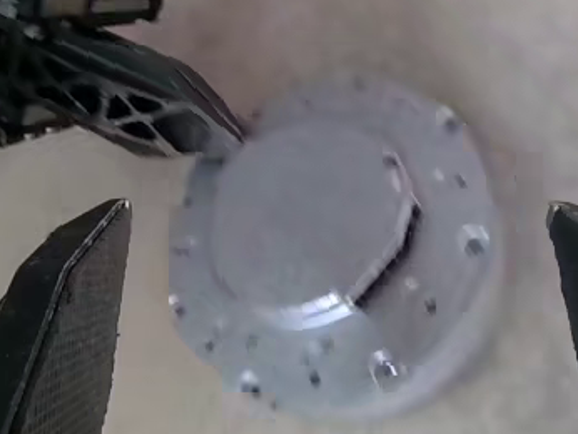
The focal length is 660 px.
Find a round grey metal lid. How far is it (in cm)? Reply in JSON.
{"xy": [336, 267], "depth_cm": 15.8}
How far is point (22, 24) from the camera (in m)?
0.183
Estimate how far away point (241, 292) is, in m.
0.168
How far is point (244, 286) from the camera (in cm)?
16.8
